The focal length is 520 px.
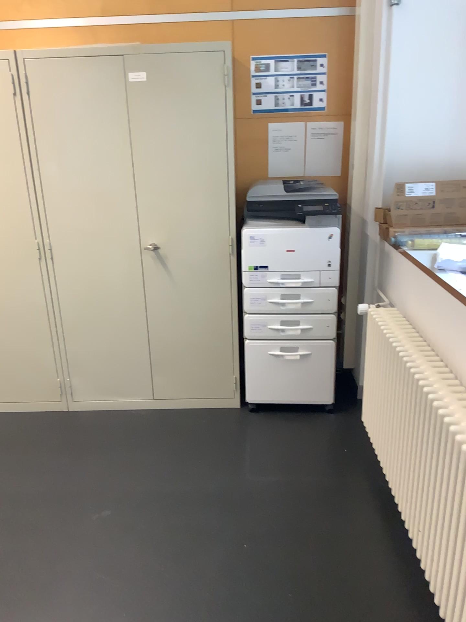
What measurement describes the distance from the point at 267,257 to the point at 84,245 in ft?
3.12

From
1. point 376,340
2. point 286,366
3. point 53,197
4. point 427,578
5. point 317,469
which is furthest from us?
point 286,366

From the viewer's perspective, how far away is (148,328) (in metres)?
2.84

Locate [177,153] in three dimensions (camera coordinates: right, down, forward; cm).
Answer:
(-27, -74, 254)

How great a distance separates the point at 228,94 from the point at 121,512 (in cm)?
202

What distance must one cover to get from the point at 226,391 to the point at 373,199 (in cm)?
133

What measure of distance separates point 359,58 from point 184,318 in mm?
1625

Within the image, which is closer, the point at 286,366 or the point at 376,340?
the point at 376,340

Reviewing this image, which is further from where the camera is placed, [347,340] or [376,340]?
[347,340]

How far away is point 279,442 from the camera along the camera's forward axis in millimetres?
2633

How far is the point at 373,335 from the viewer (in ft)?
7.45

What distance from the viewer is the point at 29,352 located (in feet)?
9.52

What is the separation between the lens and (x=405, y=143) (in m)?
2.60

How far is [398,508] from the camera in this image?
193 cm

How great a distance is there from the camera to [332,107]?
291 cm

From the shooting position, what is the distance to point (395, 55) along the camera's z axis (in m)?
2.48

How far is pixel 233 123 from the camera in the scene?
2.96m

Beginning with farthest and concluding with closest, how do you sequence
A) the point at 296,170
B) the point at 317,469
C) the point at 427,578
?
1. the point at 296,170
2. the point at 317,469
3. the point at 427,578

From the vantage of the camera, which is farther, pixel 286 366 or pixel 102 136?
pixel 286 366

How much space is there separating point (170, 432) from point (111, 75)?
5.91ft

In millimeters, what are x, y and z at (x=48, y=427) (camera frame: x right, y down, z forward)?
(-999, 671, 2812)

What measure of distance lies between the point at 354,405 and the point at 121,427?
132 centimetres

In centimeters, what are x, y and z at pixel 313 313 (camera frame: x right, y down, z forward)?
(42, 5, 270)
